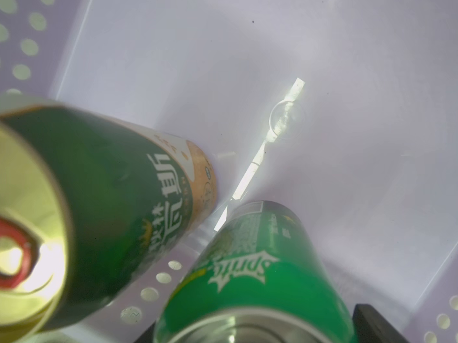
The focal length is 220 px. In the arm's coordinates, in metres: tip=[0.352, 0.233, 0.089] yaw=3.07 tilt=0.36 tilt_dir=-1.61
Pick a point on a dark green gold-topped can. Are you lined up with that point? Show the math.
Dark green gold-topped can: at (80, 203)
Where the gripper would land: (256, 248)
Gap right in the picture ≈ -0.043 m
Gap up in the picture ≈ 0.052 m
Picture right, in the arm's axes = (cos(yaw), sin(yaw)) = (cos(3.07), sin(3.07)) = (-0.997, 0.072)
Picture up, in the arm's axes = (-sin(yaw), cos(yaw)) = (-0.072, -0.997)
Move = gap right * picture right + gap up * picture up = -0.043 * (-0.997, 0.072) + 0.052 * (-0.072, -0.997) = (0.039, -0.055) m
Goal = tip + move = (0.352, 0.233) + (0.039, -0.055) = (0.391, 0.178) m
Length of the move = sqrt(0.039^2 + (-0.055)^2) = 0.067 m
Lined up (within 0.02 m)? 0.067 >= 0.02, so no
